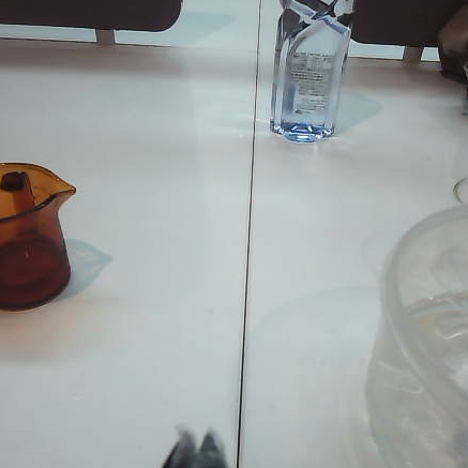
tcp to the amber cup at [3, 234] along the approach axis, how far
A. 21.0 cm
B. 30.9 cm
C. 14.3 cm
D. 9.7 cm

C. 14.3 cm

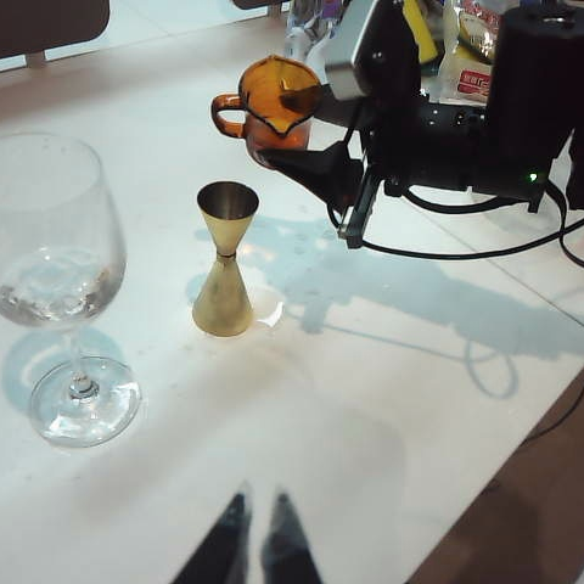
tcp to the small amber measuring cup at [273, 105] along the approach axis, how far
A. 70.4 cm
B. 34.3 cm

B. 34.3 cm

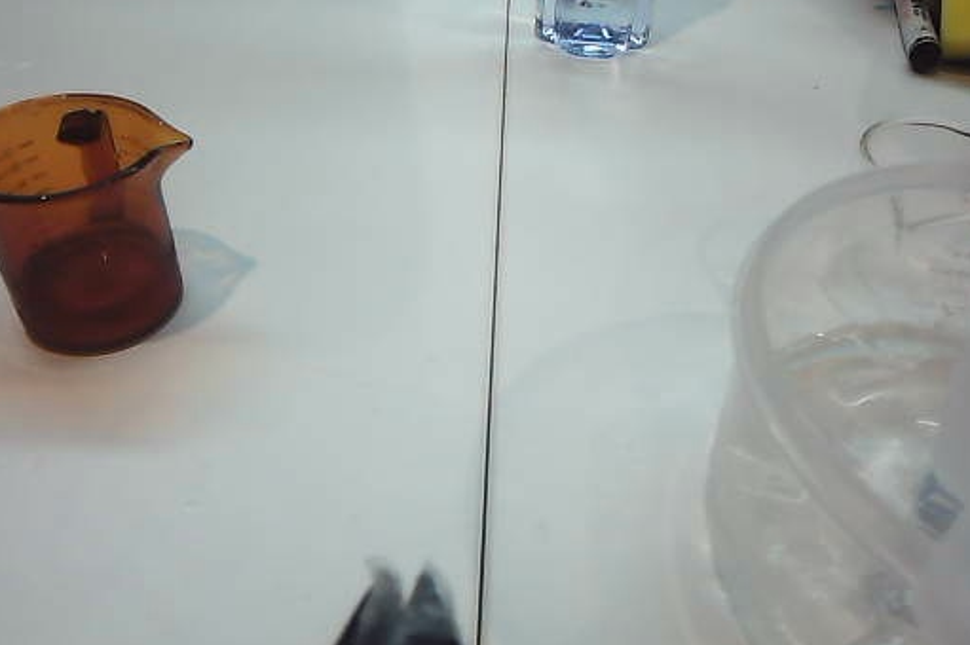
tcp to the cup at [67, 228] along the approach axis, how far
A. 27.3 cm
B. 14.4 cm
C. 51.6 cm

B. 14.4 cm

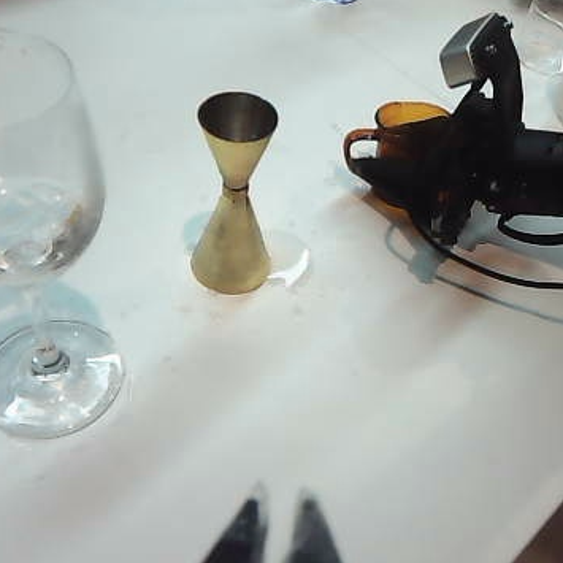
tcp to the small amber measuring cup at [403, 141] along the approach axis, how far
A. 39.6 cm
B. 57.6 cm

A. 39.6 cm

